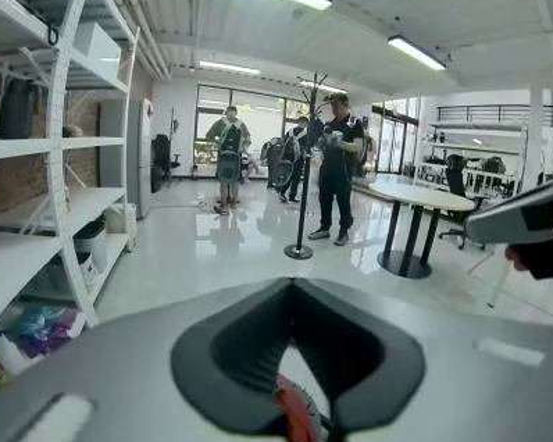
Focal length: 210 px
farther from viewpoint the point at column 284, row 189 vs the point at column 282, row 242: The point at column 284, row 189
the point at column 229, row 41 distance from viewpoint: 2.81m
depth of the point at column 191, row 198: 3.65m
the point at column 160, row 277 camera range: 1.52m
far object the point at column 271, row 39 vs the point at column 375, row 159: The point at column 375, row 159
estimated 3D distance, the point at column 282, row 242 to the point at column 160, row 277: 1.24m
